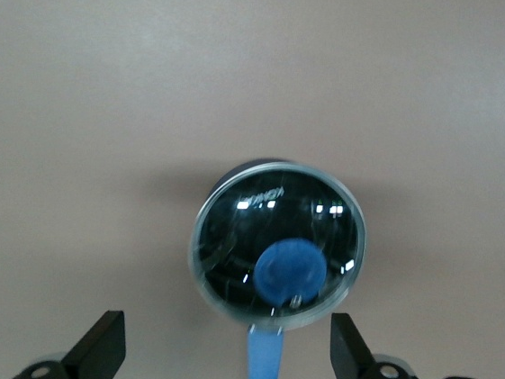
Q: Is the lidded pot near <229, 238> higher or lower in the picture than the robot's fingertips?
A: Higher.
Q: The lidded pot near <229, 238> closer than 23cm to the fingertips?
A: Yes.
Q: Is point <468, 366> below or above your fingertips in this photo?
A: Below.
